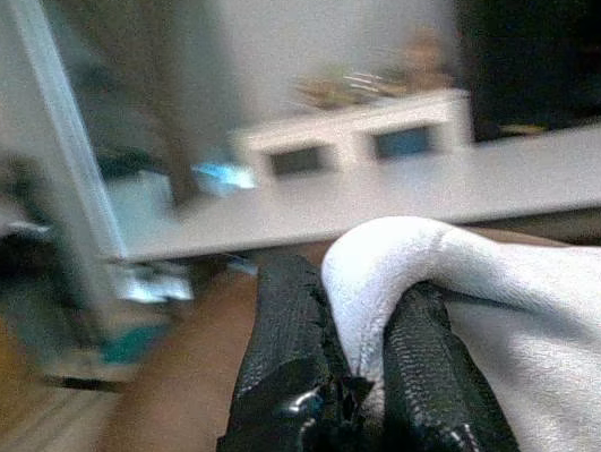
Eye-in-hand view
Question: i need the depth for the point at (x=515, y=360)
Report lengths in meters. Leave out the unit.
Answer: 0.084

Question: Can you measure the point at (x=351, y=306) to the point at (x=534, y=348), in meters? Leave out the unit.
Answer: 0.040

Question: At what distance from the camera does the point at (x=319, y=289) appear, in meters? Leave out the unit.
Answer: 0.074

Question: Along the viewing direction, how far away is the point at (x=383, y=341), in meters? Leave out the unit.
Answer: 0.067

